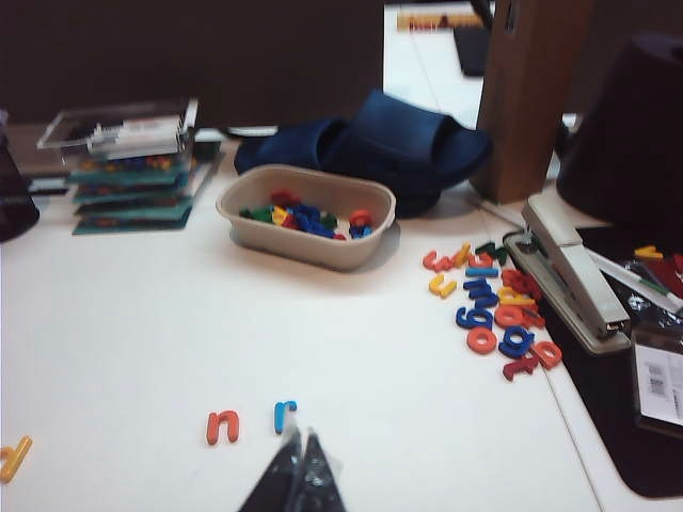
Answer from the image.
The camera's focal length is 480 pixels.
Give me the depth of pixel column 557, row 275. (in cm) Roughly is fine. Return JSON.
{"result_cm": 46}

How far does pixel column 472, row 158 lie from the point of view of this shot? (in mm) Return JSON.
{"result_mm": 522}

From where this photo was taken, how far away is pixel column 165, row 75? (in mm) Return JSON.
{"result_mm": 664}

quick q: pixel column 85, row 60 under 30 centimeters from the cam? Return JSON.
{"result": false}

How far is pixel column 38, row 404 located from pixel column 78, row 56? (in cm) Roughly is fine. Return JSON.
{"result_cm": 47}

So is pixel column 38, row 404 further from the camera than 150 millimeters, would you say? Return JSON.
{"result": true}

